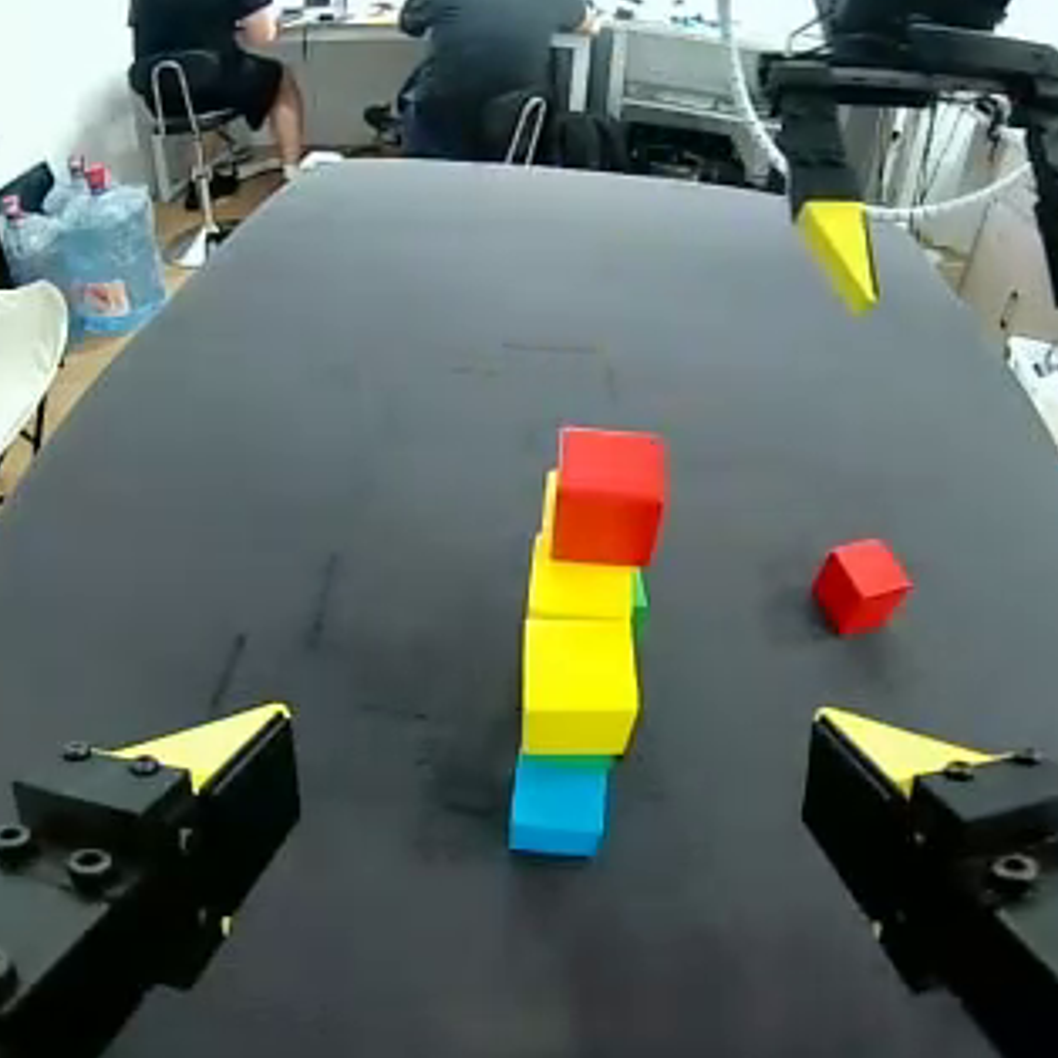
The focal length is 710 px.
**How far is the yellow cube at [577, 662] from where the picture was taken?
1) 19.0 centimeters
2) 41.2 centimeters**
1

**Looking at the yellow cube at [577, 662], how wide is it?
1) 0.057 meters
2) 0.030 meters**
2

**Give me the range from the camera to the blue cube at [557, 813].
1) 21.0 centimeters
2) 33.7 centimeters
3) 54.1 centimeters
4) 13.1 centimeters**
1

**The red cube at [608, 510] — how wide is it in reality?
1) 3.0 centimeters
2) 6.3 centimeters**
1

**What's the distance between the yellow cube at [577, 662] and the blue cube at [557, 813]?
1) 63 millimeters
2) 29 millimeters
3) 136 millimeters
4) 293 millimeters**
1

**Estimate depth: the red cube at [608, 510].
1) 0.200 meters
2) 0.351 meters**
1

